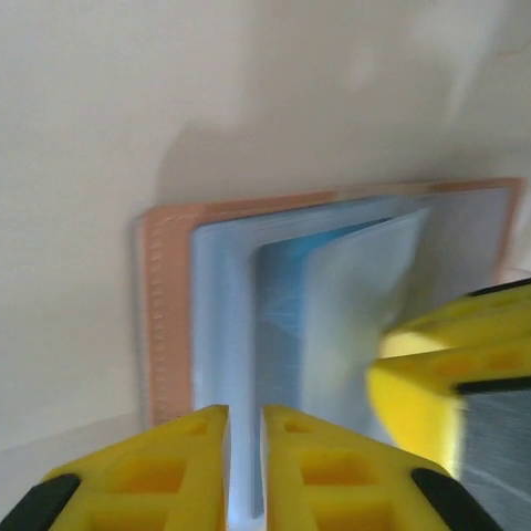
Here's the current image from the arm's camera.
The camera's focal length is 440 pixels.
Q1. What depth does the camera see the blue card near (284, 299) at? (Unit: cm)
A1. 12 centimeters.

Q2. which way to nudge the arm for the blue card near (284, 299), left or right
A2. Right.

